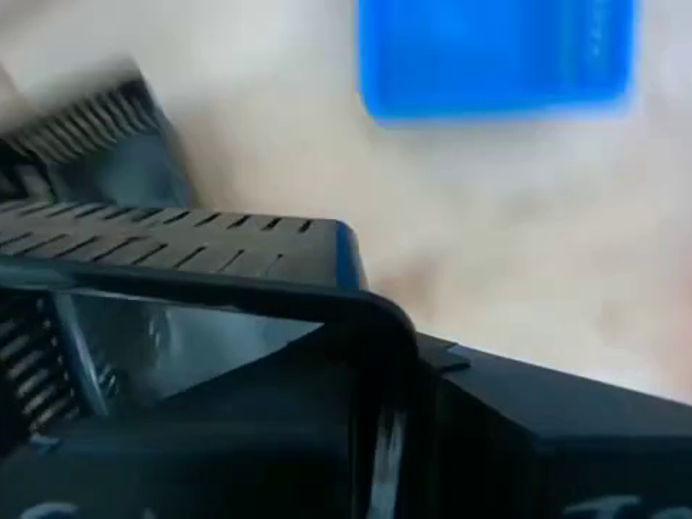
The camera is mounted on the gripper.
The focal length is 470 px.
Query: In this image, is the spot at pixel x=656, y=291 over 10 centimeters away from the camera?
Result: yes
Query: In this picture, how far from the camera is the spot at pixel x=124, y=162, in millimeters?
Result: 281 millimeters
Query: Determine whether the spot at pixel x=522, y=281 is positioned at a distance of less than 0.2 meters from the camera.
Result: no
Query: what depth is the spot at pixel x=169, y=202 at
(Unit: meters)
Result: 0.283 meters
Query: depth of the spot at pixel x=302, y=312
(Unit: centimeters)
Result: 7.6 centimeters
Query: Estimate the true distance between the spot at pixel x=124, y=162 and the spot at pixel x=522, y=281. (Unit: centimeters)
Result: 25.2 centimeters
